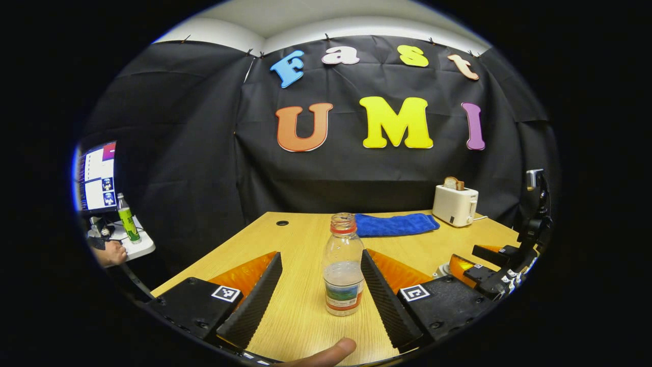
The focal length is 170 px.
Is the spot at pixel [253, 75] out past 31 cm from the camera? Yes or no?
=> yes
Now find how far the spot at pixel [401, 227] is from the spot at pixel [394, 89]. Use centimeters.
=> 71.4 cm
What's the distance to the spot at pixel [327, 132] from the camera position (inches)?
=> 27.4 in
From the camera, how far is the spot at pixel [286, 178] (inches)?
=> 29.4 in
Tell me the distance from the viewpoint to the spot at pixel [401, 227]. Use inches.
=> 19.5 in
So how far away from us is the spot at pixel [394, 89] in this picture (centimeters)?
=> 61.3 cm
